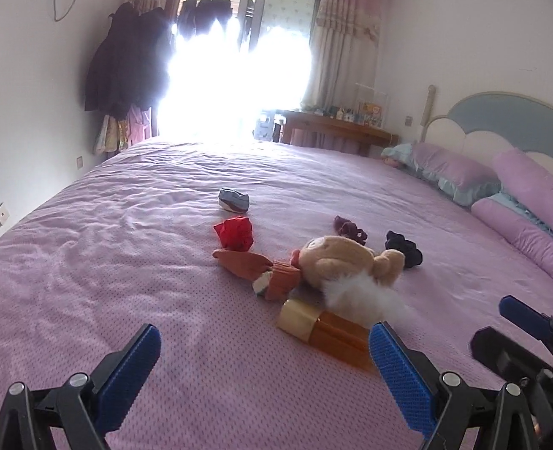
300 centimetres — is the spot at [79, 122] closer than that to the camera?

yep

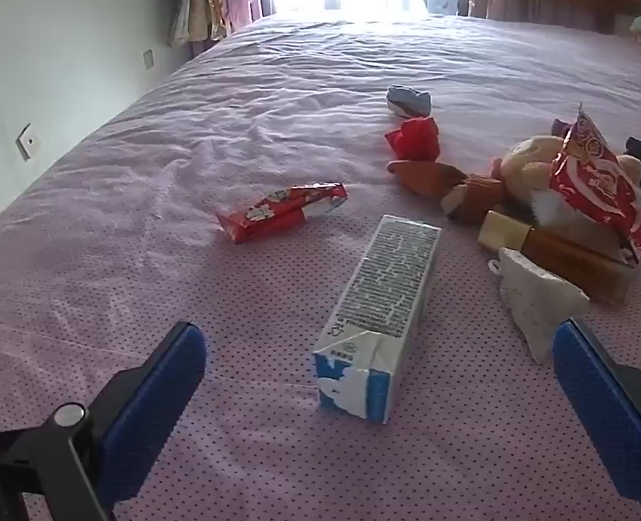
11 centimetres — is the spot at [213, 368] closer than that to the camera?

nope

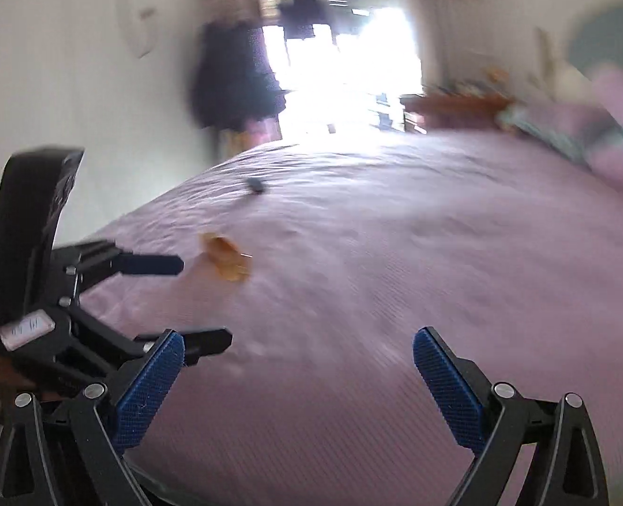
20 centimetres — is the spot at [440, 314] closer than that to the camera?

nope

